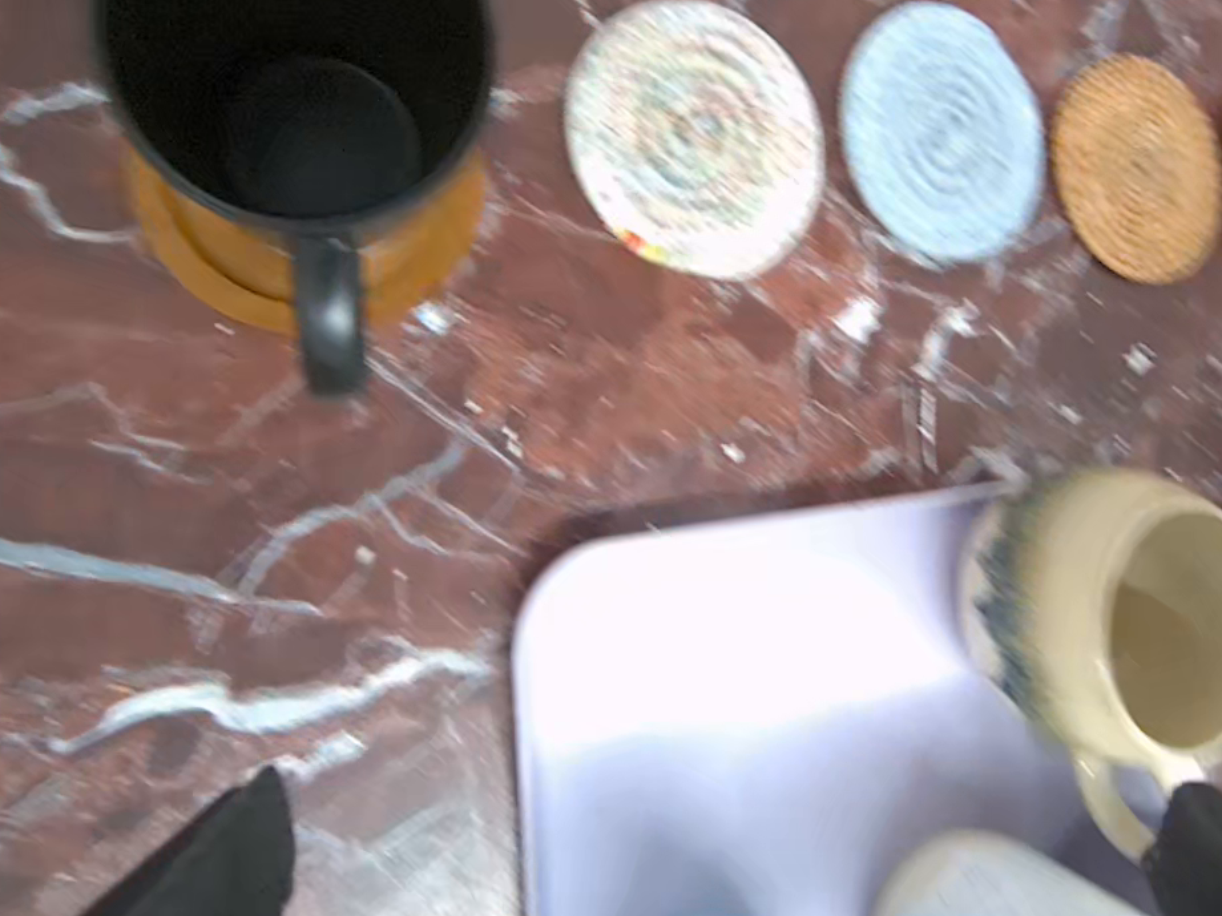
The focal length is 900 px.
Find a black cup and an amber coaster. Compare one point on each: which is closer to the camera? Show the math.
Black cup: pixel (294, 37), depth: about 28.5 cm
Amber coaster: pixel (1137, 153), depth: about 44.7 cm
Depths: 28.5 < 44.7
Closer to the camera: black cup
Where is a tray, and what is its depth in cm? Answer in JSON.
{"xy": [765, 723], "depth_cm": 34.5}
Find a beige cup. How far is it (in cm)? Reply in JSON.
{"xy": [1084, 657], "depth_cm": 29.7}
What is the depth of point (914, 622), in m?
0.374
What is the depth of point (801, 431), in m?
0.368
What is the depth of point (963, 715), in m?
0.378
